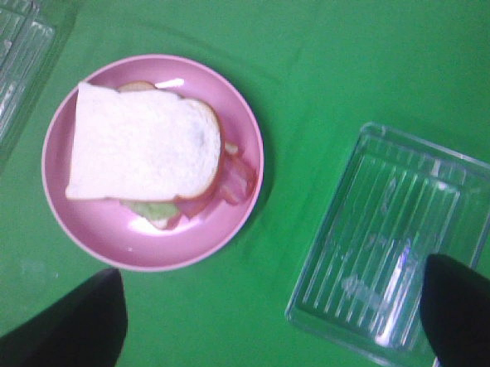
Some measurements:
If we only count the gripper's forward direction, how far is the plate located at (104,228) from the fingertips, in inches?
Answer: 10.1 in
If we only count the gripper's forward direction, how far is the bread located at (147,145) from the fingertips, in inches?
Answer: 9.6 in
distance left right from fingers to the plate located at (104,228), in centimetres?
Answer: 14.8 cm to the left
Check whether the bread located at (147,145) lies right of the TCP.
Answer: No
